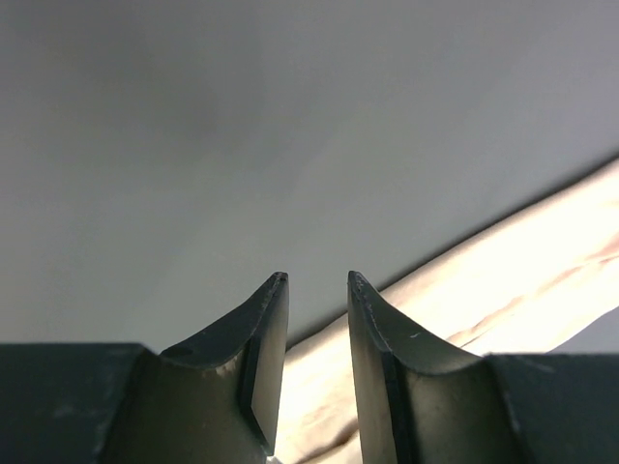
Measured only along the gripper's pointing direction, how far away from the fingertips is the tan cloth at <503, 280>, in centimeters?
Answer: 9.8
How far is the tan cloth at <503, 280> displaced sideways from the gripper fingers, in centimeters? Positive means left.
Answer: -16.2
